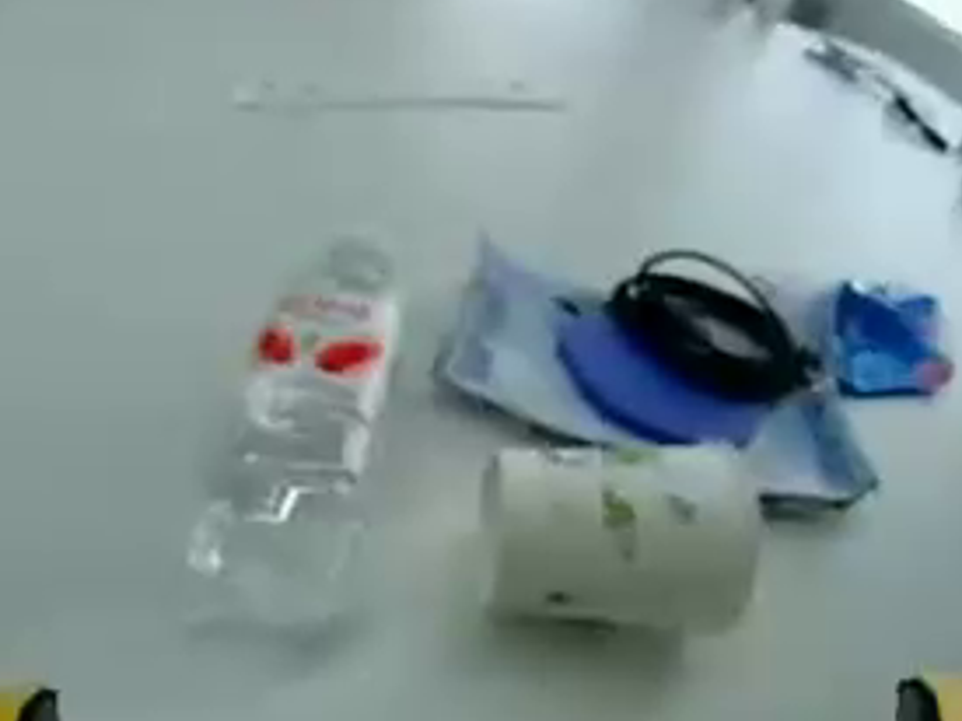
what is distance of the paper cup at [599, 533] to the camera I'd say 21.7 centimeters.
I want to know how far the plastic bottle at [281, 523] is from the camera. Maybe 21.0 centimeters.
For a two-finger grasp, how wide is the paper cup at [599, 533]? It measures about 5.5 centimeters.
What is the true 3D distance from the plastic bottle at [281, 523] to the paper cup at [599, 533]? Estimated: 9.5 centimeters.
